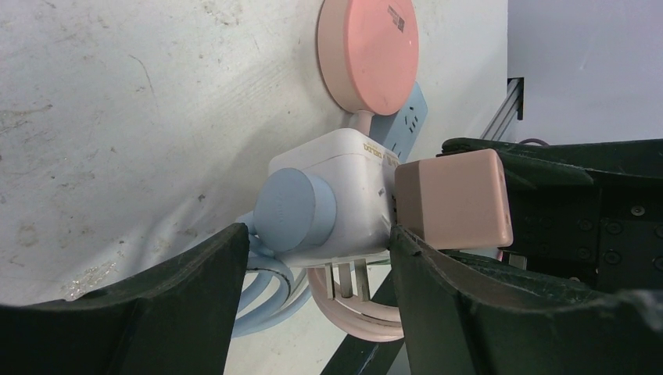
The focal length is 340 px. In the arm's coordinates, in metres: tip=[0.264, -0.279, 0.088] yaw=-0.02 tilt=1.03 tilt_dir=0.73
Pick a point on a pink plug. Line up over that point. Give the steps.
Pink plug: at (453, 199)
Spot straight below the gripper: (318, 230)
Offset right in the picture: about 0.033 m
Offset up in the picture: about 0.015 m
Picture right, in the arm's axes = (cos(yaw), sin(yaw)) = (cos(-0.02), sin(-0.02)) = (1.000, -0.020)
Picture up, in the arm's axes = (-sin(yaw), cos(yaw)) = (0.020, 1.000)
Move = offset right * picture right + offset up * picture up = 0.033 * (1.000, -0.020) + 0.015 * (0.020, 1.000) = (0.033, 0.014) m
New position = tip + move = (0.264, -0.279) + (0.033, 0.014) = (0.297, -0.265) m
Length of the move = sqrt(0.033^2 + 0.014^2) = 0.036 m
Lined up before moving (within 0.02 m)? 0.036 >= 0.02, so no
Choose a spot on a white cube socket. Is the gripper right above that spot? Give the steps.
White cube socket: at (344, 183)
Spot straight below the gripper: (318, 230)
Offset right in the picture: about 0.010 m
Offset up in the picture: about 0.020 m
Picture right, in the arm's axes = (cos(yaw), sin(yaw)) = (cos(-0.02), sin(-0.02)) = (1.000, -0.020)
Picture up, in the arm's axes = (-sin(yaw), cos(yaw)) = (0.020, 1.000)
Move = offset right * picture right + offset up * picture up = 0.010 * (1.000, -0.020) + 0.020 * (0.020, 1.000) = (0.010, 0.020) m
New position = tip + move = (0.264, -0.279) + (0.010, 0.020) = (0.274, -0.259) m
Length of the move = sqrt(0.010^2 + 0.020^2) = 0.022 m
Lined up (within 0.02 m)? 0.022 >= 0.02, so no
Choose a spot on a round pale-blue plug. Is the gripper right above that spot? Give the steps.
Round pale-blue plug: at (293, 209)
Spot straight below the gripper: (318, 230)
Offset right in the picture: about -0.010 m
Offset up in the picture: about 0.011 m
Picture right, in the arm's axes = (cos(yaw), sin(yaw)) = (cos(-0.02), sin(-0.02)) = (1.000, -0.020)
Picture up, in the arm's axes = (-sin(yaw), cos(yaw)) = (0.020, 1.000)
Move = offset right * picture right + offset up * picture up = -0.010 * (1.000, -0.020) + 0.011 * (0.020, 1.000) = (-0.010, 0.011) m
New position = tip + move = (0.264, -0.279) + (-0.010, 0.011) = (0.254, -0.268) m
Length of the move = sqrt((-0.010)^2 + 0.011^2) = 0.015 m
Lined up (within 0.02 m)? 0.015 < 0.02, so yes
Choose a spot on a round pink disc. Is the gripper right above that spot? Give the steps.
Round pink disc: at (367, 51)
Spot straight below the gripper: (318, 230)
Offset right in the picture: about 0.107 m
Offset up in the picture: about 0.089 m
Picture right, in the arm's axes = (cos(yaw), sin(yaw)) = (cos(-0.02), sin(-0.02)) = (1.000, -0.020)
Picture up, in the arm's axes = (-sin(yaw), cos(yaw)) = (0.020, 1.000)
Move = offset right * picture right + offset up * picture up = 0.107 * (1.000, -0.020) + 0.089 * (0.020, 1.000) = (0.109, 0.087) m
New position = tip + move = (0.264, -0.279) + (0.109, 0.087) = (0.373, -0.192) m
Length of the move = sqrt(0.109^2 + 0.087^2) = 0.139 m
Lined up (within 0.02 m)? 0.139 >= 0.02, so no
